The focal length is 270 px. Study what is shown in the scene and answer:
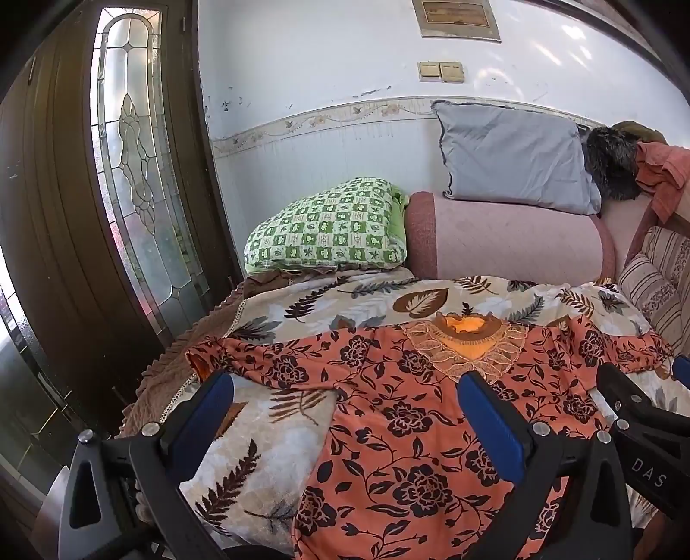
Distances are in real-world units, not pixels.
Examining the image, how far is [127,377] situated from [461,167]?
142.8 centimetres

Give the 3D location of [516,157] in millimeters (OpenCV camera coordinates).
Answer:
(585, -470, 663)

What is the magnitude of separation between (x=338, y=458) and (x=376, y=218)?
25.16 inches

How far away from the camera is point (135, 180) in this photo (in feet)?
2.25

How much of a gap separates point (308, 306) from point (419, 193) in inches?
24.07

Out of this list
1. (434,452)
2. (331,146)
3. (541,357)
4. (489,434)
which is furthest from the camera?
(331,146)

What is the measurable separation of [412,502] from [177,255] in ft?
3.75

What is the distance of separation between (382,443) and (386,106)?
106.6 centimetres

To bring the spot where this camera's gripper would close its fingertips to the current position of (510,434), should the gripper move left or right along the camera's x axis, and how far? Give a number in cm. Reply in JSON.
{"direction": "right", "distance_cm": 5.4}

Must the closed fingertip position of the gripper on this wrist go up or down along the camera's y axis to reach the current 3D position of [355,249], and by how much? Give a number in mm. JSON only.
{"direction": "up", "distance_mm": 163}

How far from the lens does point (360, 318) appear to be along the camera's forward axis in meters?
0.62

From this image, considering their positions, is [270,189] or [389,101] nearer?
[389,101]

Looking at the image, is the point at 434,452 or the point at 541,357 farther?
the point at 541,357

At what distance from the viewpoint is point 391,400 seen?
0.40 meters

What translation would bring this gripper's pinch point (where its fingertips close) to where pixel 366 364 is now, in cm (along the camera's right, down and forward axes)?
(4.1, 9.4, 35.0)

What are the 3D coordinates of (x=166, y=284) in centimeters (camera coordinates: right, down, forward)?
(-73.5, -4.6, 90.4)

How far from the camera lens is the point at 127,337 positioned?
2.366 ft

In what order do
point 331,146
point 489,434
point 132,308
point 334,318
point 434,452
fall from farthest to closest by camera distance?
point 331,146
point 132,308
point 334,318
point 434,452
point 489,434

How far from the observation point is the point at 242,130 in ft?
3.30

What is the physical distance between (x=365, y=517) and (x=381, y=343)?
34.2 centimetres

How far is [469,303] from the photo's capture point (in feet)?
2.06

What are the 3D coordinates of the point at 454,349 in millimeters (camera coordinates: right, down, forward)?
(220, 109, 490)

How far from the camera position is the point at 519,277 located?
68.9 centimetres

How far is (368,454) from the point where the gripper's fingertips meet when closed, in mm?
258

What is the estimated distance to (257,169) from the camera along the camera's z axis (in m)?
1.10

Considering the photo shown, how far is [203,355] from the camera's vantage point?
0.45 metres
